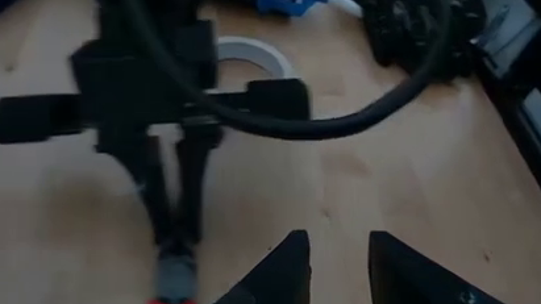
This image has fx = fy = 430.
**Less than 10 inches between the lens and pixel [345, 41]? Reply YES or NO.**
NO.

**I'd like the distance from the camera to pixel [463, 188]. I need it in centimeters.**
About 37.5 centimeters.

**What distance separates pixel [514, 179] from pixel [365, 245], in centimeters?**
About 18.1 centimeters.

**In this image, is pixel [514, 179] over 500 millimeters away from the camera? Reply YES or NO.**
NO.

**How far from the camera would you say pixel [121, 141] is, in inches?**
About 10.1 inches.

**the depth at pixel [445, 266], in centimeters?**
About 31.8 centimeters.

